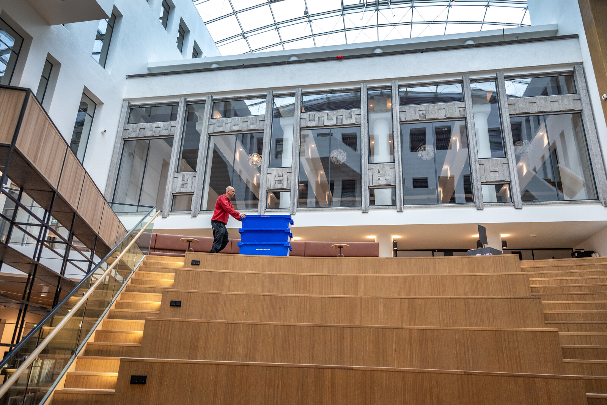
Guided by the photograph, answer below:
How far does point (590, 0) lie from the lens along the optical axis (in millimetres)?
8039

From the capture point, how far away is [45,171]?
5473 millimetres

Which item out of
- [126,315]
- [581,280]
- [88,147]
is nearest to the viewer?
[126,315]

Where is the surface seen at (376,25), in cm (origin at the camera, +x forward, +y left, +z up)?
(2128, -361, 881)

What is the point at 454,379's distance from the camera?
162 inches

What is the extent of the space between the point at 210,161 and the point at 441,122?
6.71m

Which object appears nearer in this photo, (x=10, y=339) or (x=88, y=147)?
(x=10, y=339)

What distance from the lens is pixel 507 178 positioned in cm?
1098

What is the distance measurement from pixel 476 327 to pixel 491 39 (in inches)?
459

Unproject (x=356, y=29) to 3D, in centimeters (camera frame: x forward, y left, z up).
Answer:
(2142, -263, 866)

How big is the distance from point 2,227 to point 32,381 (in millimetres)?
3258

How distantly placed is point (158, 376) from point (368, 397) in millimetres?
2102

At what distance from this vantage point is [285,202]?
11.8 metres

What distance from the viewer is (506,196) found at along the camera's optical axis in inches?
427

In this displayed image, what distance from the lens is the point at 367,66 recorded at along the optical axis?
41.1 ft

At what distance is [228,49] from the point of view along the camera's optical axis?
21359mm

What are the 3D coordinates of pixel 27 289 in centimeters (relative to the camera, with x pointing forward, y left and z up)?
(761, 491, -154)

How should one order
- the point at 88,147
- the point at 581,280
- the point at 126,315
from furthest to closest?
the point at 88,147
the point at 581,280
the point at 126,315

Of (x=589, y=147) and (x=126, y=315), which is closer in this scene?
(x=126, y=315)

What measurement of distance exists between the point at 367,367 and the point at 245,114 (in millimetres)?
10118

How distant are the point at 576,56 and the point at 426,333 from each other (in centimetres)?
1042

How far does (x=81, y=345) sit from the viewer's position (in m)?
4.87

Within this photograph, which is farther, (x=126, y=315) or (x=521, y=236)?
(x=521, y=236)
